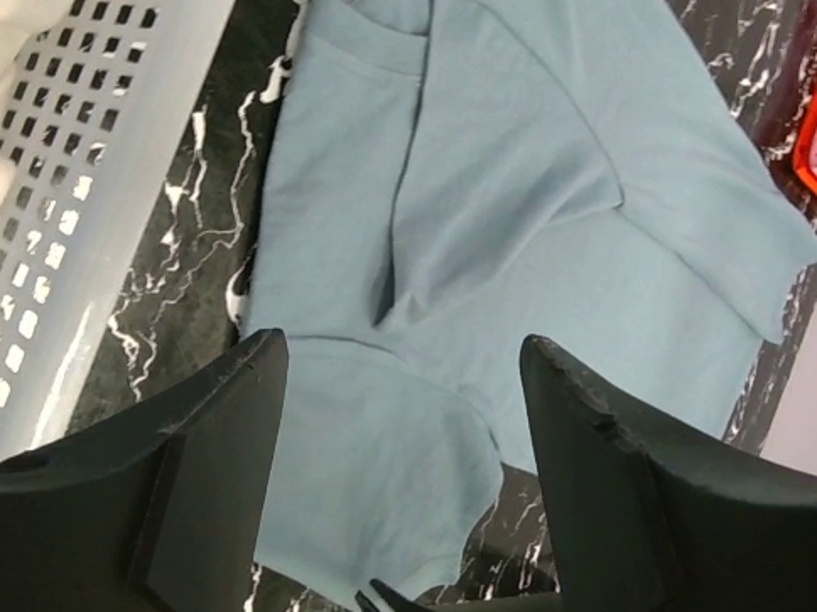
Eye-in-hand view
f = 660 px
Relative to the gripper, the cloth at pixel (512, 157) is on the right.
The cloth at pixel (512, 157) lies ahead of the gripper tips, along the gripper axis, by 23.6 centimeters.
